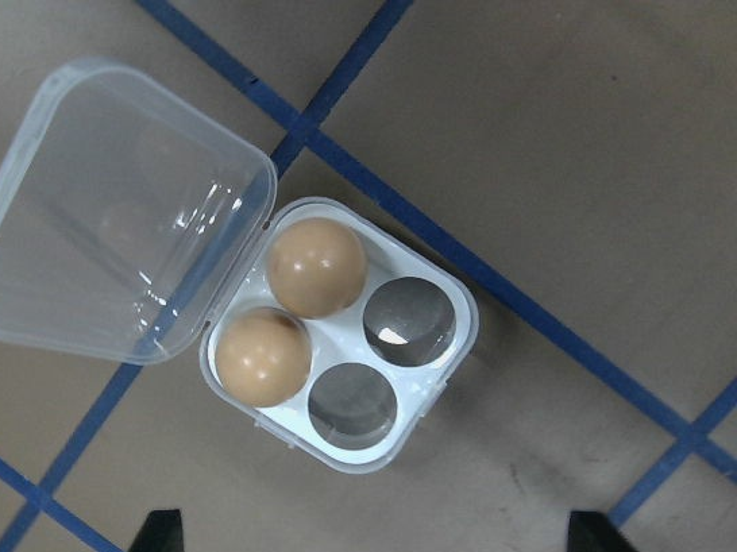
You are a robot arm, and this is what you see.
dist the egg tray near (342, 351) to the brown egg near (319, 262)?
Straight line: 5 centimeters.
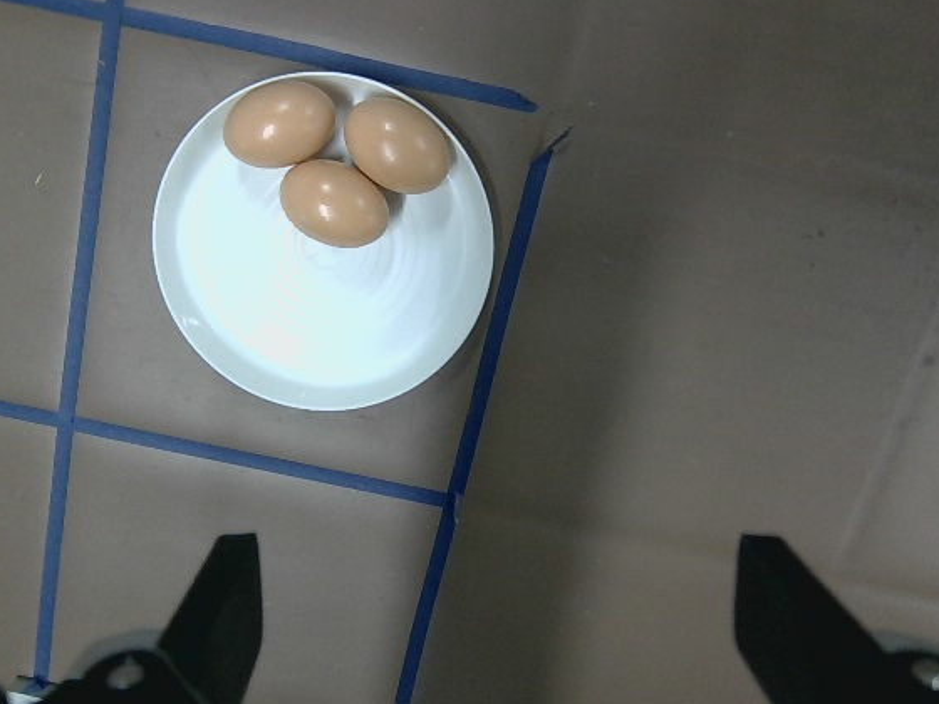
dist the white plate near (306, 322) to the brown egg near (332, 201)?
Straight line: 8 centimeters.
